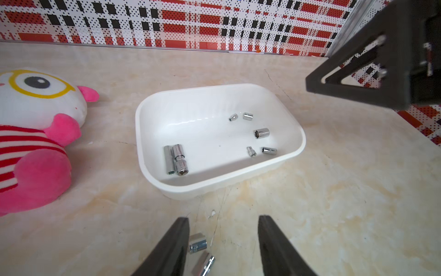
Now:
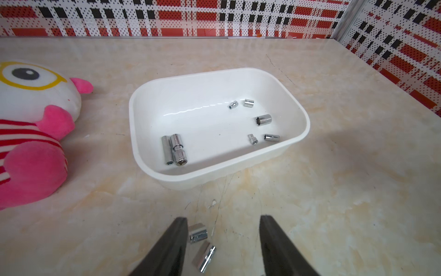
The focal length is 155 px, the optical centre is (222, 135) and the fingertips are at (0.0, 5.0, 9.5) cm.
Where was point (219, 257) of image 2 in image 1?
[218, 267]
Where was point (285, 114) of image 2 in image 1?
[282, 129]
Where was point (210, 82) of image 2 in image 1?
[212, 95]
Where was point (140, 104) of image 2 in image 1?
[146, 115]
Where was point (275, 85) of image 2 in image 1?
[273, 101]
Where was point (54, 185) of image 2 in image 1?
[57, 192]
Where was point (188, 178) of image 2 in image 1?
[189, 188]
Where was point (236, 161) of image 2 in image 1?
[236, 174]
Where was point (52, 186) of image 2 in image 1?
[56, 193]
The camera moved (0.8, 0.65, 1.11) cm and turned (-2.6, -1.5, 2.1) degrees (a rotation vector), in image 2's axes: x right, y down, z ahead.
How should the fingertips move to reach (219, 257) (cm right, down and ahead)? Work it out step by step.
Match in image 1: (218, 267)
Lens distortion: small
With the camera's turn undone = (218, 267) rotated by (2.6, 1.5, -2.1) degrees = (227, 255)
Shift in x = 227 − 219 = 8 px, too small to triangulate
Depth ≈ 17.8 cm
Right of the camera ≈ -0.3 cm
Down from the camera ≈ 13.0 cm
From the fingertips = (right, down, depth) − fingertips = (-0.3, 13.0, 17.8) − (0.0, 5.0, 9.5) = (-0.3, 8.0, 8.3) cm
Between the fingers? no
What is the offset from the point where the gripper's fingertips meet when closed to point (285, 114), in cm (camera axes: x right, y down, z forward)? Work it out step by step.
Match in image 1: (282, 129)
Lens distortion: small
With the camera's turn undone = (282, 129) rotated by (2.6, 1.5, -2.1) degrees = (287, 120)
Shift in y = 120 − 114 = 6 px, too small to triangulate
Depth ≈ 27.7 cm
Right of the camera ≈ 11.1 cm
Down from the camera ≈ -3.6 cm
From the fingertips = (right, down, depth) − fingertips = (11.1, -3.6, 27.7) − (0.0, 5.0, 9.5) = (11.1, -8.6, 18.2) cm
Between the fingers? no
